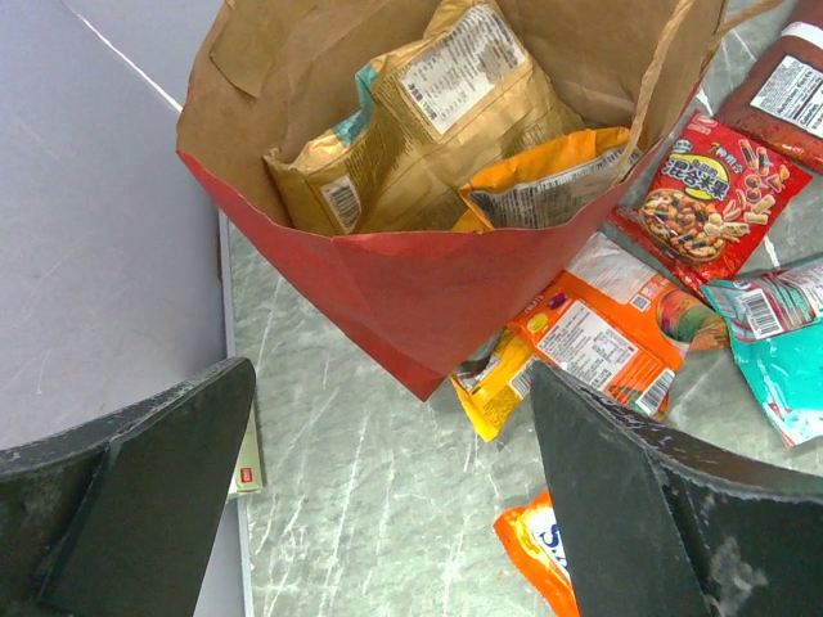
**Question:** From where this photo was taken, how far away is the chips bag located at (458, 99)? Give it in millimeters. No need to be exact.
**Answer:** 399 millimetres.

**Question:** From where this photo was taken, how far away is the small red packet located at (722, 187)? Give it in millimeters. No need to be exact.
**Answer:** 410 millimetres.

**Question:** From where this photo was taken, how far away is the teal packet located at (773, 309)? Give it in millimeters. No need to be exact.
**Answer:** 376 millimetres.

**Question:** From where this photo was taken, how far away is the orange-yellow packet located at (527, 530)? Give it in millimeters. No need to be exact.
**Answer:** 386 millimetres.

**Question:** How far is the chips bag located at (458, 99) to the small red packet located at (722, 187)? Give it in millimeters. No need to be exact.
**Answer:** 228 millimetres.

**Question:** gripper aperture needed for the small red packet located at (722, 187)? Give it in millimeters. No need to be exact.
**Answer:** 102 millimetres.

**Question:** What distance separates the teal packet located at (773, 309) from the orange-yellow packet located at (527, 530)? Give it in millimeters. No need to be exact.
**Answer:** 251 millimetres.

